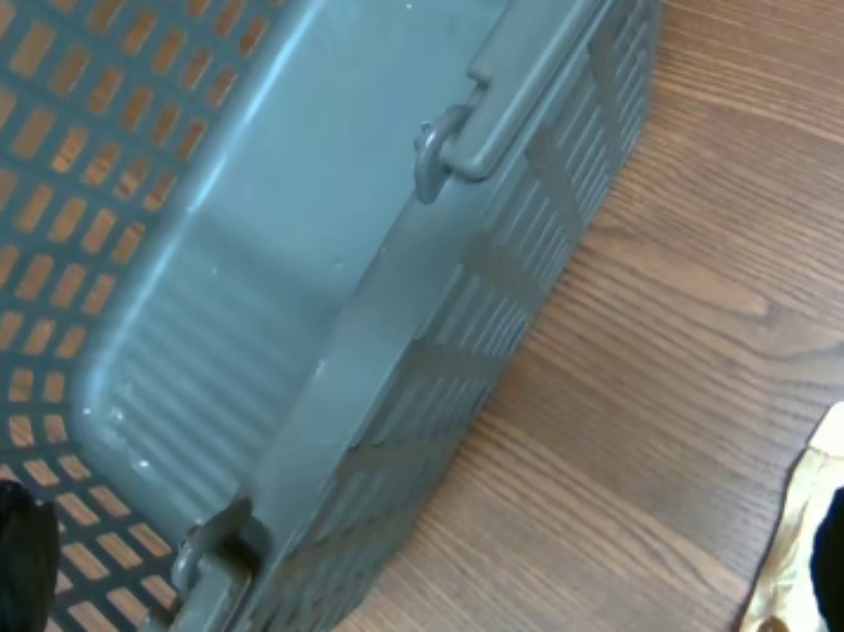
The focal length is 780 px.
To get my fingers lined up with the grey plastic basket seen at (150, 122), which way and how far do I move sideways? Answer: left: 15 cm
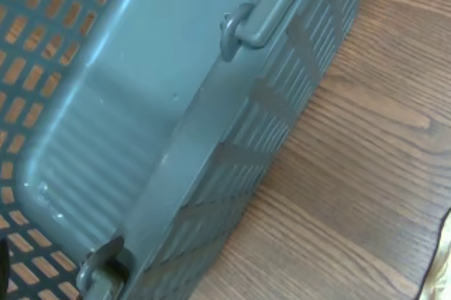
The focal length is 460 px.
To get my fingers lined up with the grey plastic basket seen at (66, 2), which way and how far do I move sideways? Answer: left: 14 cm
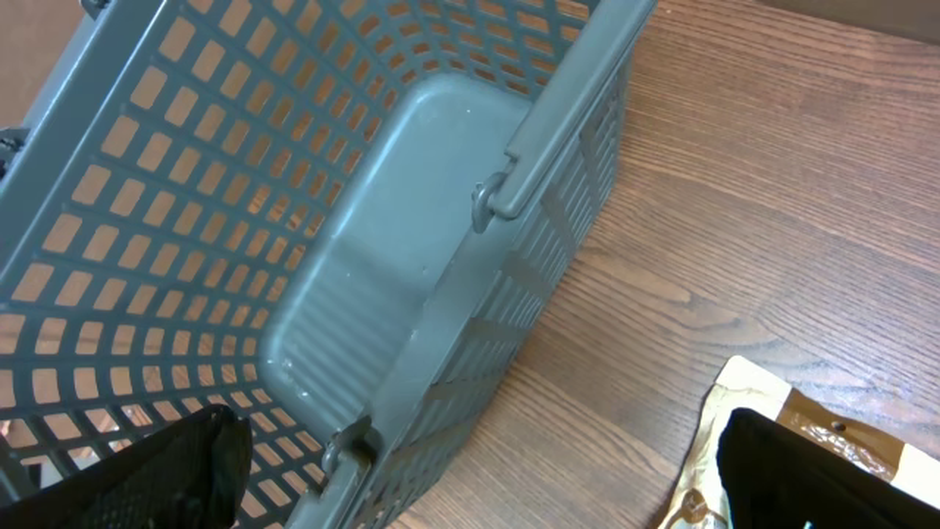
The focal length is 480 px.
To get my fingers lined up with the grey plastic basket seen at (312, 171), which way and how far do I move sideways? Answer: left: 14 cm
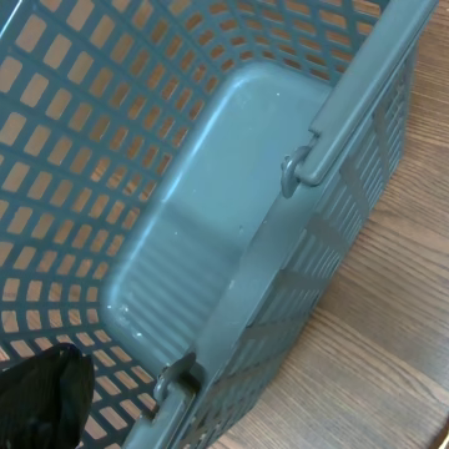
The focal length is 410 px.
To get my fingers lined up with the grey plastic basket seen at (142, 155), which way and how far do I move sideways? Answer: left: 15 cm
